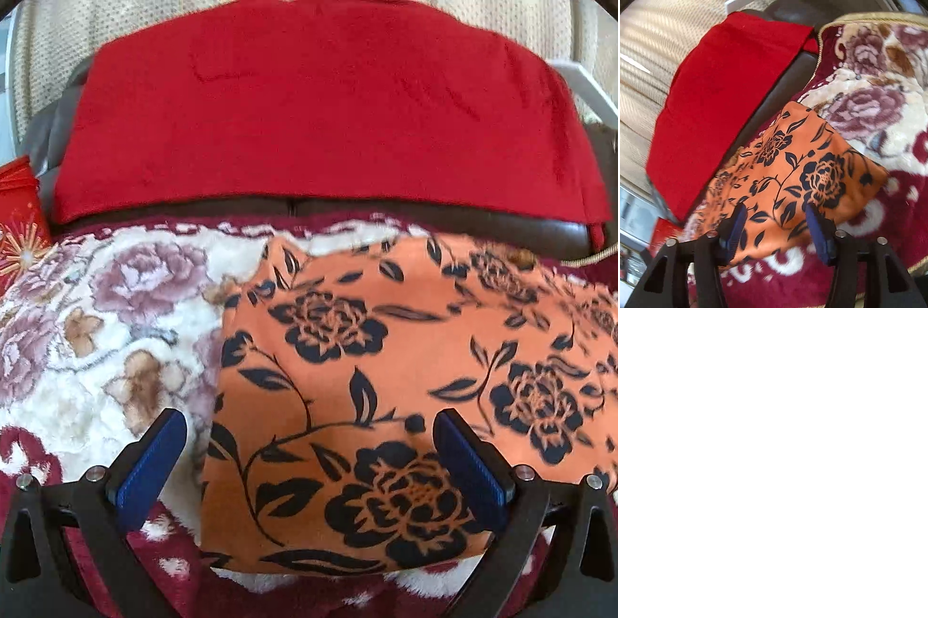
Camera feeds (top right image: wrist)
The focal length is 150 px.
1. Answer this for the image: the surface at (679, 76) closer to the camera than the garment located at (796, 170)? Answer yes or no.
No
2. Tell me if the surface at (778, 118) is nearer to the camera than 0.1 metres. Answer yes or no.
No
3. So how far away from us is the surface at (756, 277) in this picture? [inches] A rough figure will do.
7 inches.
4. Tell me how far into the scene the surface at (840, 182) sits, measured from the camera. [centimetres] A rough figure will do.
I'd say 14 centimetres.
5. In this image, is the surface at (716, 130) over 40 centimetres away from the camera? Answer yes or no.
Yes
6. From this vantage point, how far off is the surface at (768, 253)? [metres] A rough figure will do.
Close to 0.15 metres.
